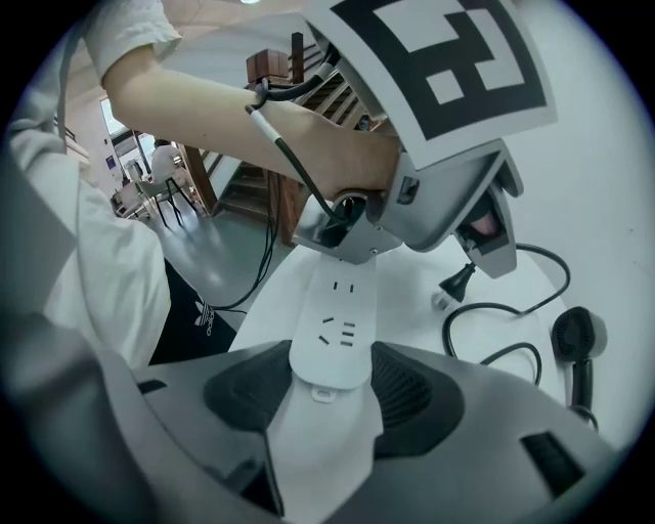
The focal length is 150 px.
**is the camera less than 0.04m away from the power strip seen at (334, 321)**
no

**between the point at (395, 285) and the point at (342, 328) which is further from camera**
point at (395, 285)

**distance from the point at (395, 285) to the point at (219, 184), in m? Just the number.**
2.222

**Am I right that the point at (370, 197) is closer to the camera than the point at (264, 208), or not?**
yes

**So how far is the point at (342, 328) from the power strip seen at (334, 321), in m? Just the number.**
0.007

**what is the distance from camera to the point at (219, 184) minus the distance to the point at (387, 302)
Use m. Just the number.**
1.384

